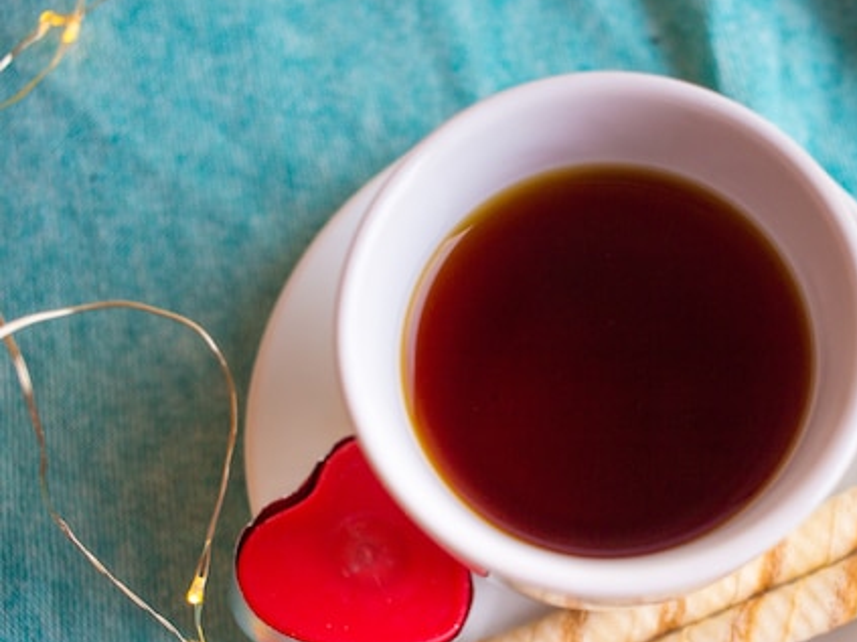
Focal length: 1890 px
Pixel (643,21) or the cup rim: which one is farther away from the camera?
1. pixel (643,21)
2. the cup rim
1

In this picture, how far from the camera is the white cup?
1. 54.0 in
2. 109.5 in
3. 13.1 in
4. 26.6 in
3

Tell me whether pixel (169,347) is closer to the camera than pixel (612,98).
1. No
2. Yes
1

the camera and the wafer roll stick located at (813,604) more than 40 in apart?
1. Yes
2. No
2

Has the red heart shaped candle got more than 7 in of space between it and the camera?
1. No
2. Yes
2

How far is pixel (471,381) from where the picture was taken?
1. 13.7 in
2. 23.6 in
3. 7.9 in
1

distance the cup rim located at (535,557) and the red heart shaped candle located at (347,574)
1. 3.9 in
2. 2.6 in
2

